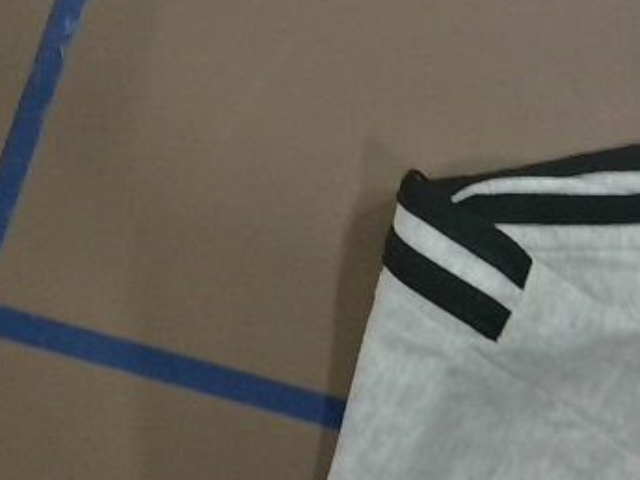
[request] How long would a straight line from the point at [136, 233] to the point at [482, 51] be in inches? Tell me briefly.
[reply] About 5.1 inches.
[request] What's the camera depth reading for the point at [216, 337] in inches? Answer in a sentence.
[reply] It's roughly 10.5 inches from the lens.
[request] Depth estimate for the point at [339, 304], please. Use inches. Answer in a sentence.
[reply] I'd say 10.8 inches.
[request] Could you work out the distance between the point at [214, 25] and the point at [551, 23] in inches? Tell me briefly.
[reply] 4.6 inches
